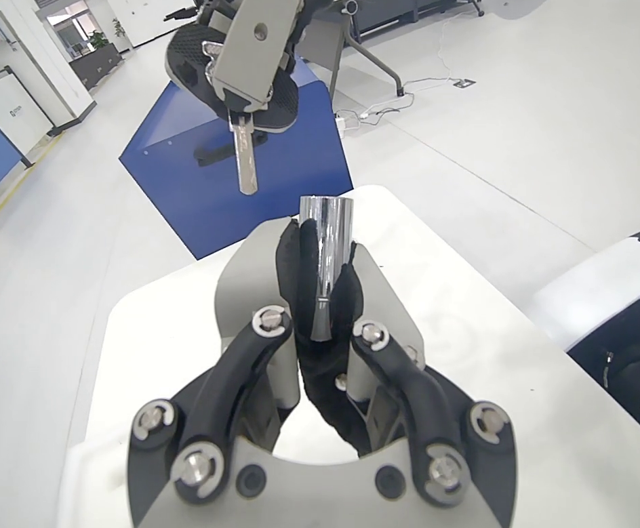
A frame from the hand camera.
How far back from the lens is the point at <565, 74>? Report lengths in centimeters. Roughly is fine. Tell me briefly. The range from the camera to the point at <565, 74> is 198 cm.
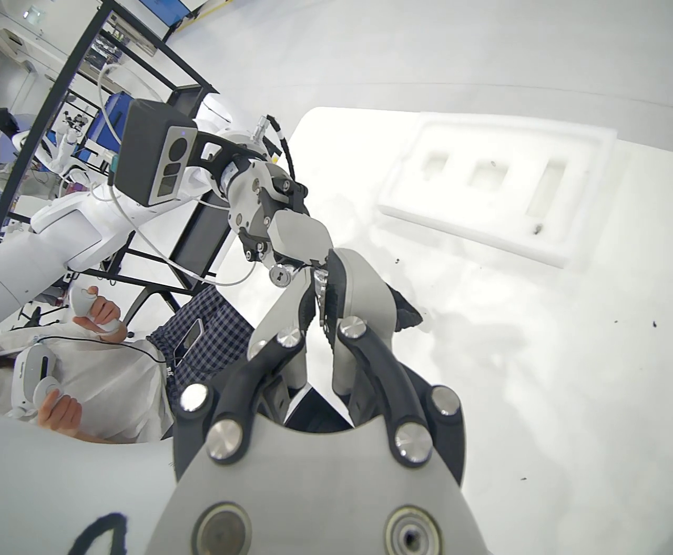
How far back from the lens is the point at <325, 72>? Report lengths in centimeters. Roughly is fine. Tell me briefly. The range from the camera to the point at <325, 72> is 162 cm.
